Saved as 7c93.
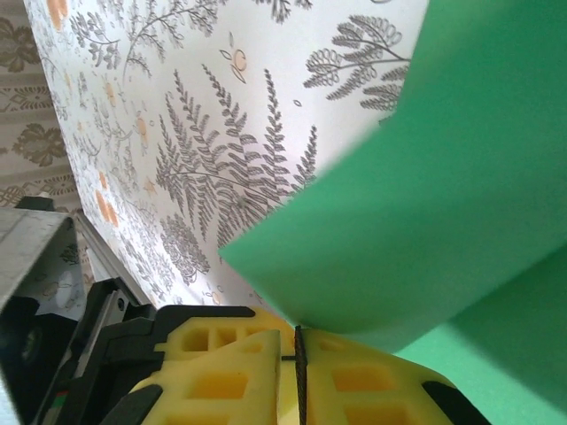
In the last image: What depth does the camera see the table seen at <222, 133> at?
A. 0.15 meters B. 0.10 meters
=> A. 0.15 meters
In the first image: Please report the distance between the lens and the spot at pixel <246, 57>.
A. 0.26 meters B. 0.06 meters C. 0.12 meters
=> C. 0.12 meters
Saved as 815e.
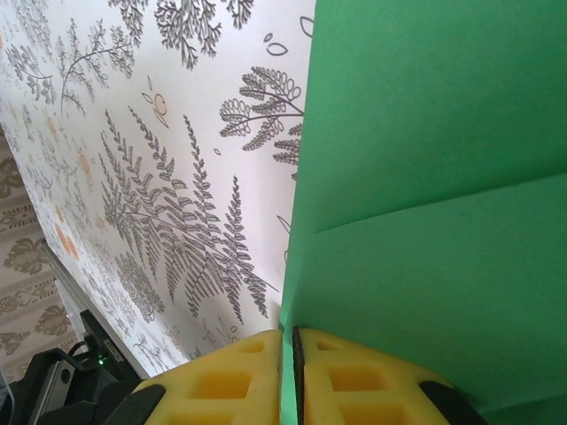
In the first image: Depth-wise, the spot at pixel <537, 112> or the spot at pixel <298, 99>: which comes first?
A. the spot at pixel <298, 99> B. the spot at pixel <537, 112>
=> B. the spot at pixel <537, 112>
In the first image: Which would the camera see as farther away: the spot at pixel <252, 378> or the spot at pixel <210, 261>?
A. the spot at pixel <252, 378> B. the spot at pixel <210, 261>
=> B. the spot at pixel <210, 261>
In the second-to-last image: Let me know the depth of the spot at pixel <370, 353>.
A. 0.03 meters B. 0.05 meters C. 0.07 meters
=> C. 0.07 meters
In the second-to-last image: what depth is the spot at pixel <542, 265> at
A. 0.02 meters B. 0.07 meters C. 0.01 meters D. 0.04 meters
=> B. 0.07 meters
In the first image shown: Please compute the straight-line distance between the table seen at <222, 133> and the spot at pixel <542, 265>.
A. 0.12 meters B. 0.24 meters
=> A. 0.12 meters
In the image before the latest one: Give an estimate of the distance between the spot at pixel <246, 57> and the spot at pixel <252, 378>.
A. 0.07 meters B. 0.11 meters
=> B. 0.11 meters
